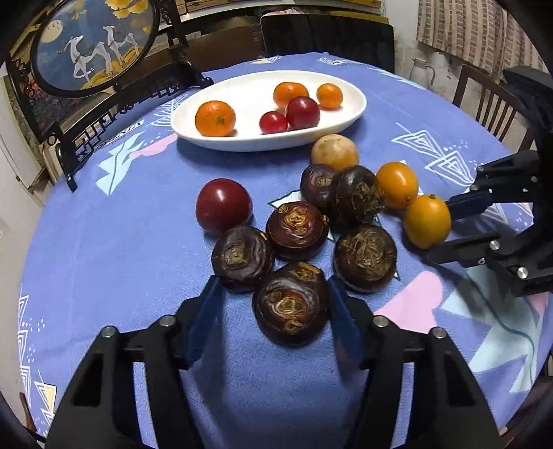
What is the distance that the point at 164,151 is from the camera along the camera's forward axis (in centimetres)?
24.6

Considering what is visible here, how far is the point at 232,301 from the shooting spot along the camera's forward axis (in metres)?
0.125

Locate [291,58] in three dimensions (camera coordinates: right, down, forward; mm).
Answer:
(57, -525, 505)

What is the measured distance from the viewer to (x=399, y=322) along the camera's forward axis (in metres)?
0.102

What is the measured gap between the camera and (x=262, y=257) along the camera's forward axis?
122 mm

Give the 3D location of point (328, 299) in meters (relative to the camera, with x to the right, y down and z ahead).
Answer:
(0.029, 0.038, 0.105)

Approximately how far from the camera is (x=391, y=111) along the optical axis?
9.92 inches

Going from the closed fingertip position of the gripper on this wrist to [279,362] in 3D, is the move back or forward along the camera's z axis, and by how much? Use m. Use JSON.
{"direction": "back", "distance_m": 0.030}

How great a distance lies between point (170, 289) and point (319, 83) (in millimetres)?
349

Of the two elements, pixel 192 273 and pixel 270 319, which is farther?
pixel 192 273

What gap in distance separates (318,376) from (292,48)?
1331mm

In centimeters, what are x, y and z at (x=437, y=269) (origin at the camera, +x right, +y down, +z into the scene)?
(11.8, 3.1, 11.7)

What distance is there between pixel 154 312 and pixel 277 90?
0.863 feet

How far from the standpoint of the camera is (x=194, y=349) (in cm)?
6.8

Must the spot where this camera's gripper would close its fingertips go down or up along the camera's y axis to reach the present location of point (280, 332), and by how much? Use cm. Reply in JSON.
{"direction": "down", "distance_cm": 1.9}

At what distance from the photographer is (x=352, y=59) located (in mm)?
960

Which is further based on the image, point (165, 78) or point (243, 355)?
point (165, 78)

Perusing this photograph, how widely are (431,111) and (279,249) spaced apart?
36.7cm

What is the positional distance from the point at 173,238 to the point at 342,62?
586 millimetres

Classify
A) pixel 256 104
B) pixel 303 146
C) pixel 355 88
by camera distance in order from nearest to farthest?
pixel 303 146, pixel 355 88, pixel 256 104

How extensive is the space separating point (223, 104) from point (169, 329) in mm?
214

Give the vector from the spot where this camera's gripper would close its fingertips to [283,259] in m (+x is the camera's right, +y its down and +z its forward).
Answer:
(0.007, -0.014, 0.007)

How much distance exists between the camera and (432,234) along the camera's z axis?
4.29 inches

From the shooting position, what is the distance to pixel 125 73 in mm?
275

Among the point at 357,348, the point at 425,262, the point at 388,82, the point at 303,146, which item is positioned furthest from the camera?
the point at 388,82

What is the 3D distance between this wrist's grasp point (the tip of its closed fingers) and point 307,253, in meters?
0.028
